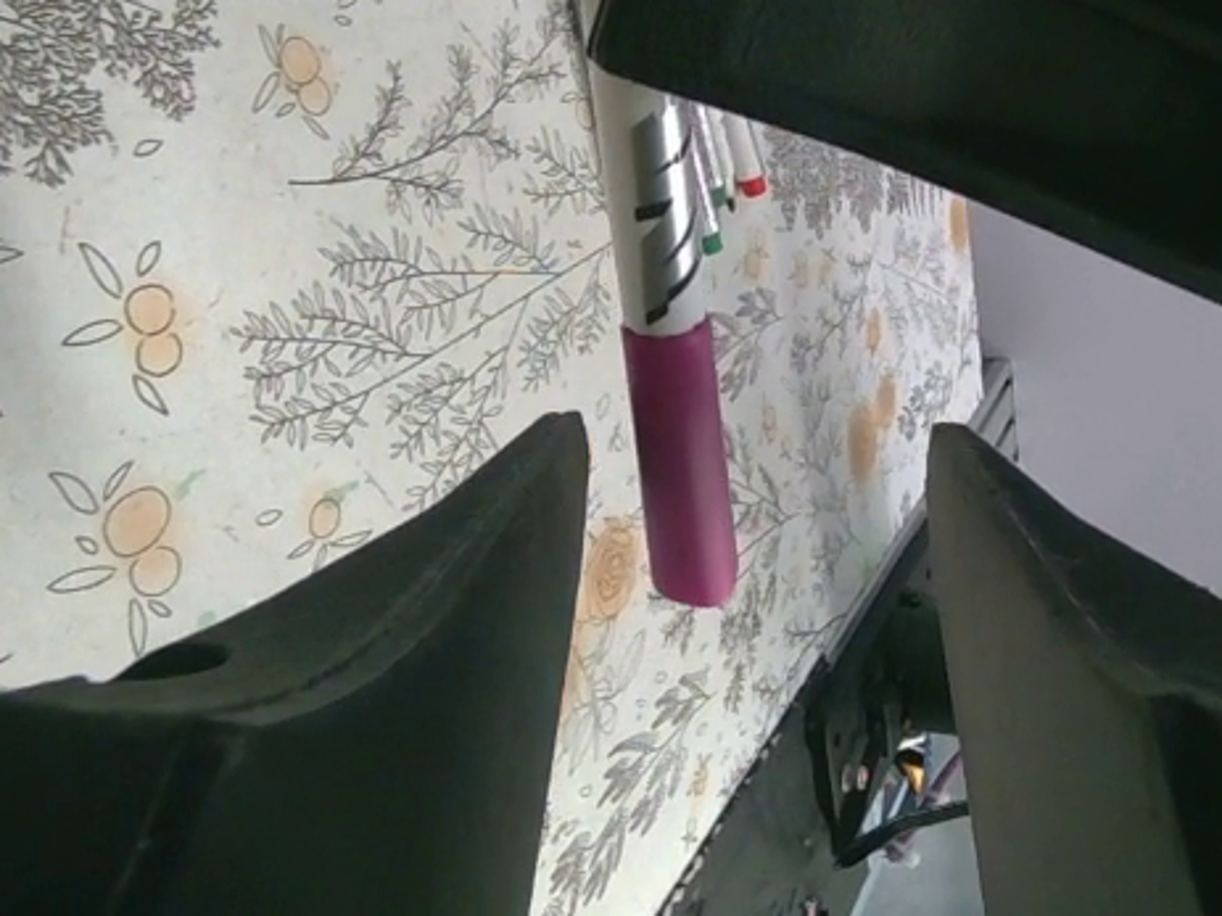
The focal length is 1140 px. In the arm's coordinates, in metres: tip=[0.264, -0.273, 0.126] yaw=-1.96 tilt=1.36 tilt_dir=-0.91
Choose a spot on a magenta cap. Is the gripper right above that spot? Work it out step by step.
Magenta cap: at (669, 362)
Where the gripper would land: (136, 440)
Gap right in the picture ≈ -0.023 m, ignoring height (the point only appears right of the landing spot because of the viewpoint)
Gap up in the picture ≈ 0.008 m
Picture right, in the arm's axes = (cos(yaw), sin(yaw)) = (cos(-1.96), sin(-1.96)) = (-0.379, -0.925)
Picture up, in the arm's axes = (-sin(yaw), cos(yaw)) = (0.925, -0.379)
Move = gap right · picture right + gap up · picture up = -0.023 · (-0.379, -0.925) + 0.008 · (0.925, -0.379) = (0.016, 0.018) m
Target = tip + move = (0.264, -0.273) + (0.016, 0.018) = (0.280, -0.255) m
Length of the move = √(0.016² + 0.018²) = 0.024 m
Lined up (within 0.02 m)? 0.024 ≥ 0.02, so no
